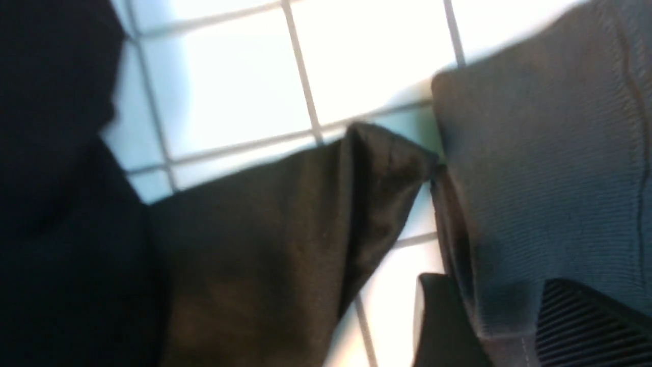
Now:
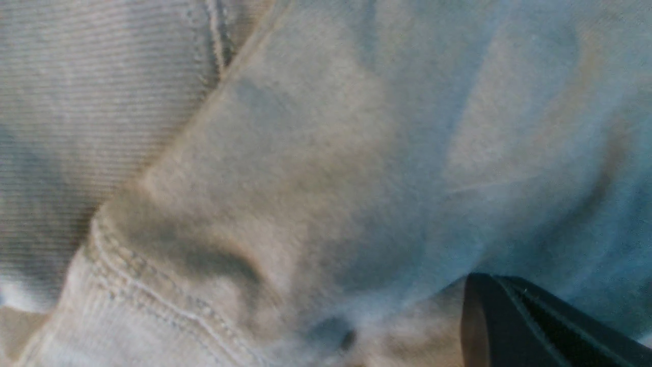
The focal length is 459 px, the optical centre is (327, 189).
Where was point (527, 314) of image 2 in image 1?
on the gripper
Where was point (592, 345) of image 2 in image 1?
on the gripper
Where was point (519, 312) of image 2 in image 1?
on the gripper
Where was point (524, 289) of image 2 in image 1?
on the gripper
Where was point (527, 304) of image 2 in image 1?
on the gripper
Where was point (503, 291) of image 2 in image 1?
on the gripper
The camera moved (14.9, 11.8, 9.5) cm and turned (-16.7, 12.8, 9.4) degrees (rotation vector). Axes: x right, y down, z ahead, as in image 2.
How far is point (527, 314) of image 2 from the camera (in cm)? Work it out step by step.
Match in image 1: it moves with the camera, so can't triangulate
Estimated depth: about 9.7 cm
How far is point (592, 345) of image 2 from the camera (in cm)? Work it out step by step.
Match in image 1: it moves with the camera, so can't triangulate
Estimated depth: about 8.7 cm
